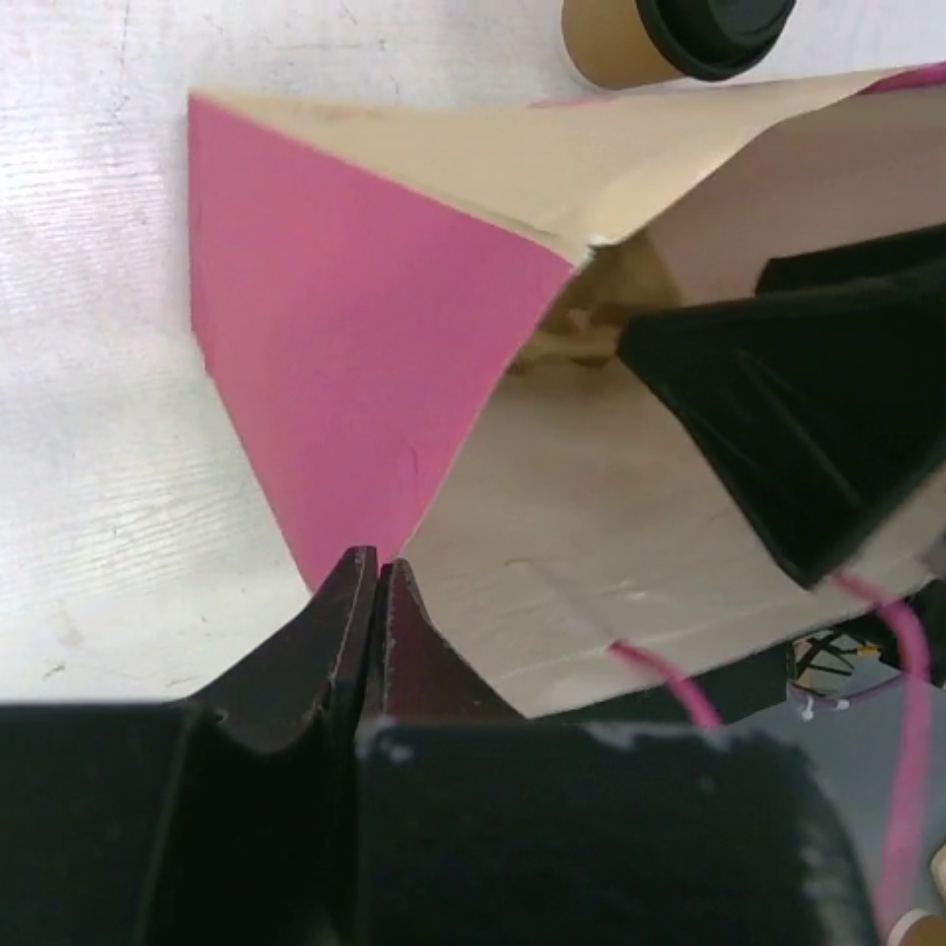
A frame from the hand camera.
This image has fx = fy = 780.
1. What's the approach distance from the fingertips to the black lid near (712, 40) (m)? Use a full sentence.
Looking down the gripper's axis, the fingertips are behind the black lid near (712, 40) by 0.287m.
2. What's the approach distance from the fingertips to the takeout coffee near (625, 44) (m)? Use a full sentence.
Looking down the gripper's axis, the fingertips are behind the takeout coffee near (625, 44) by 0.314m.
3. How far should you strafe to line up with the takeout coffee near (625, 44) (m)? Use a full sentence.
Relative to the jaws, the side-to-side position of the takeout coffee near (625, 44) is 0.106m right.
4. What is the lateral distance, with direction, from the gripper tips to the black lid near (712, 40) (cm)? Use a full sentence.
Relative to the jaws, the side-to-side position of the black lid near (712, 40) is 13.7cm right.
